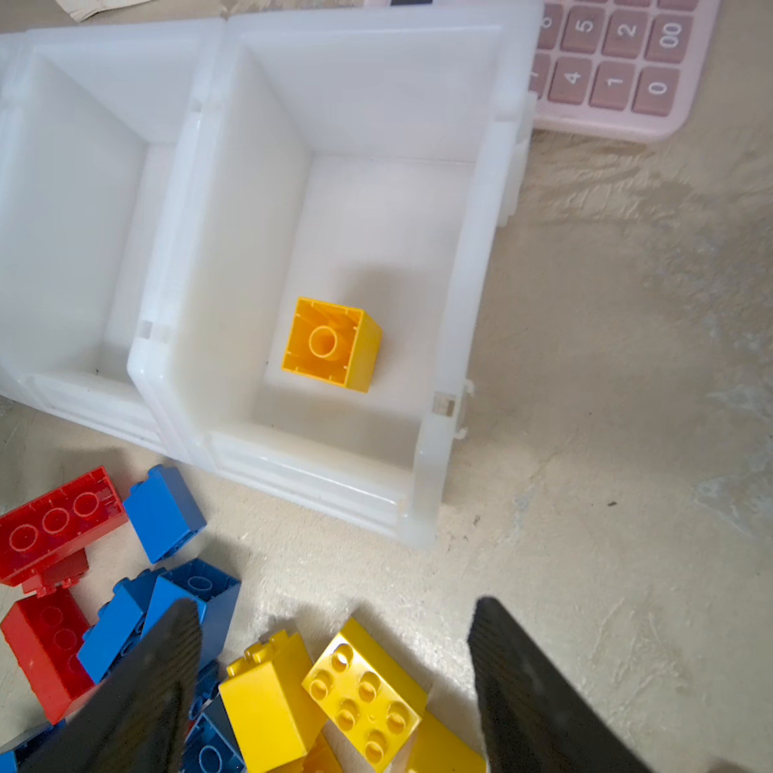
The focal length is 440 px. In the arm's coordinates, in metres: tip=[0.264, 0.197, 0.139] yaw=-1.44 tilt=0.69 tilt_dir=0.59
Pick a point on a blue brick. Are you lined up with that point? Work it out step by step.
Blue brick: at (164, 513)
Going straight down, the gripper lands at: (404, 547)
Error right in the picture ≈ -0.138 m
Error up in the picture ≈ 0.003 m
Picture right, in the arm's axes = (cos(yaw), sin(yaw)) = (cos(-1.44), sin(-1.44)) = (0.130, -0.991)
Picture up, in the arm's axes = (-sin(yaw), cos(yaw)) = (0.991, 0.130)
Move = error right × picture right + error up × picture up = -0.138 × (0.130, -0.991) + 0.003 × (0.991, 0.130) = (-0.015, 0.137) m
Target = tip + move = (0.264, 0.197) + (-0.015, 0.137) = (0.249, 0.334) m
Length of the move = √((-0.015)² + 0.137²) = 0.138 m
Lined up (within 0.02 m)? 0.138 ≥ 0.02, so no
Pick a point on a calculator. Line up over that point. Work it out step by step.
Calculator: at (620, 52)
Going straight down, the gripper lands at: (404, 547)
Error right in the picture ≈ 0.094 m
Error up in the picture ≈ 0.192 m
Picture right, in the arm's axes = (cos(yaw), sin(yaw)) = (cos(-1.44), sin(-1.44)) = (0.130, -0.991)
Picture up, in the arm's axes = (-sin(yaw), cos(yaw)) = (0.991, 0.130)
Move = error right × picture right + error up × picture up = 0.094 × (0.130, -0.991) + 0.192 × (0.991, 0.130) = (0.202, -0.068) m
Target = tip + move = (0.264, 0.197) + (0.202, -0.068) = (0.466, 0.129) m
Length of the move = √(0.202² + (-0.068)²) = 0.213 m
Lined up before the move (within 0.02 m)? 0.213 ≥ 0.02, so no
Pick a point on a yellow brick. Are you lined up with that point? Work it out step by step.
Yellow brick: at (370, 696)
Going straight down, the gripper lands at: (404, 547)
Error right in the picture ≈ -0.021 m
Error up in the picture ≈ -0.066 m
Picture right, in the arm's axes = (cos(yaw), sin(yaw)) = (cos(-1.44), sin(-1.44)) = (0.130, -0.991)
Picture up, in the arm's axes = (-sin(yaw), cos(yaw)) = (0.991, 0.130)
Move = error right × picture right + error up × picture up = -0.021 × (0.130, -0.991) + (-0.066) × (0.991, 0.130) = (-0.068, 0.012) m
Target = tip + move = (0.264, 0.197) + (-0.068, 0.012) = (0.196, 0.209) m
Length of the move = √((-0.068)² + 0.012²) = 0.069 m
Lined up (within 0.02 m)? 0.069 ≥ 0.02, so no
